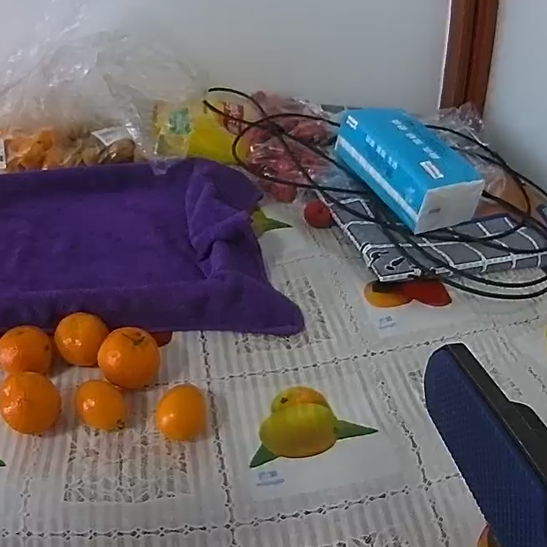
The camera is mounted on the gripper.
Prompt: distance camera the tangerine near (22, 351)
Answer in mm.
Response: 337mm

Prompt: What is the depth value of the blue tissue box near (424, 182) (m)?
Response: 0.444m

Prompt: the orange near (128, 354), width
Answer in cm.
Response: 4.2cm

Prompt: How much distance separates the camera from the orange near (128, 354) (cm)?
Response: 33.1cm

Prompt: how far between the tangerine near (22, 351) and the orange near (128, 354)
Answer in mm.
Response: 79mm

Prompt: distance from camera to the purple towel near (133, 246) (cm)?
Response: 47.9cm

